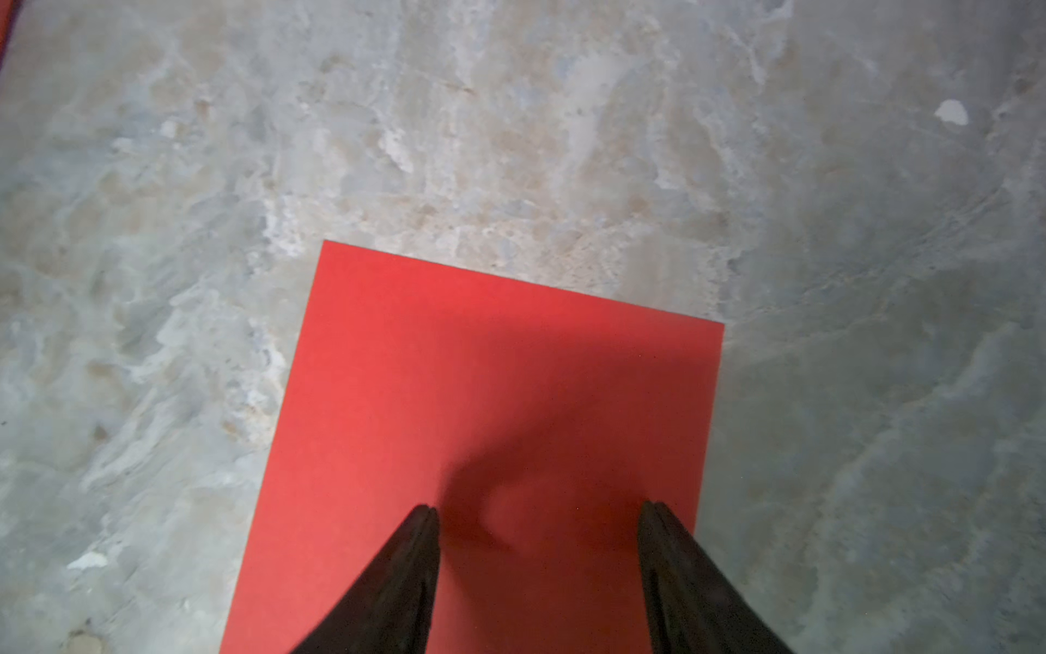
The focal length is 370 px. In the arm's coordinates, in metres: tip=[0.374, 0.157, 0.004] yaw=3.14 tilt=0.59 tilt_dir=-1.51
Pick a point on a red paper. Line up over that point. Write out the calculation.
Red paper: pixel (510, 403)
Where the gripper would land: (535, 523)
Error right in the picture ~ -0.008 m
Error up in the picture ~ 0.031 m
Picture right, in the arm's axes = (cos(yaw), sin(yaw)) = (cos(3.14), sin(3.14)) = (-1.000, 0.002)
Picture up, in the arm's axes = (-sin(yaw), cos(yaw)) = (-0.002, -1.000)
Move = error right * picture right + error up * picture up = -0.008 * (-1.000, 0.002) + 0.031 * (-0.002, -1.000) = (0.008, -0.031) m
Target = tip + move = (0.374, 0.157) + (0.008, -0.031) = (0.382, 0.126) m
Distance to move = sqrt(0.008**2 + (-0.031)**2) = 0.032 m
Lined up before moving (within 0.02 m)? 0.032 >= 0.02, so no
